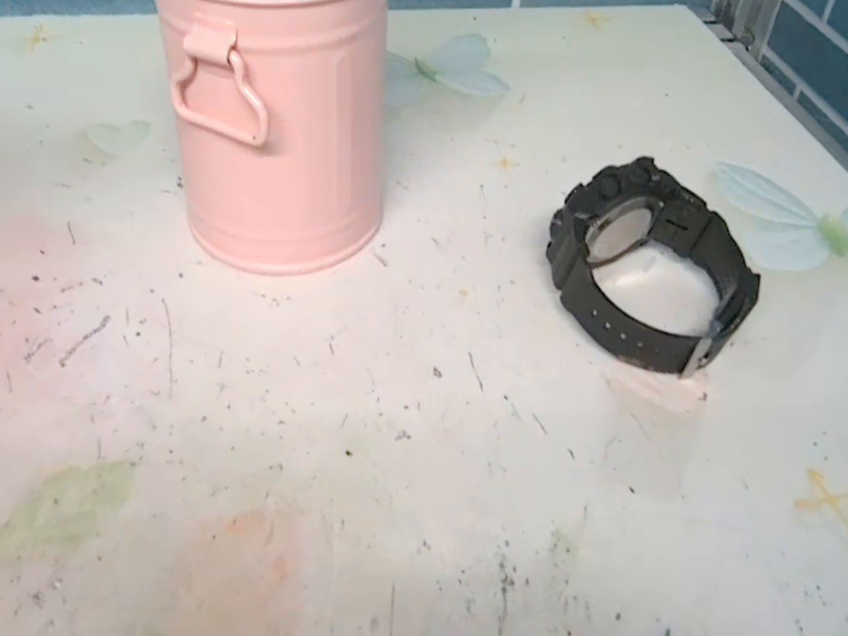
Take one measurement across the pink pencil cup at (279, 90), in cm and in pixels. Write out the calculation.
Physical size: about 8.5 cm
Edges: (174, 108), (383, 73)
Size in pixels = sqrt((383 - 174)^2 + (108 - 73)^2) = 212 px
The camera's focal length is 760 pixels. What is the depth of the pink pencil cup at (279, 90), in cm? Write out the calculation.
Distance from the camera = focal length * physical size / size in pixels = 760 * 8.5 / 212 = 30.5 cm
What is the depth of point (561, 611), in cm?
23.1
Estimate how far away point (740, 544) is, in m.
0.251
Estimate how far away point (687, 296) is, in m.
0.339
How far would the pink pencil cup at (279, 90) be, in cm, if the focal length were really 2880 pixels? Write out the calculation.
Distance from the camera = focal length * physical size / size in pixels = 2880 * 8.5 / 212 = 115.5 cm
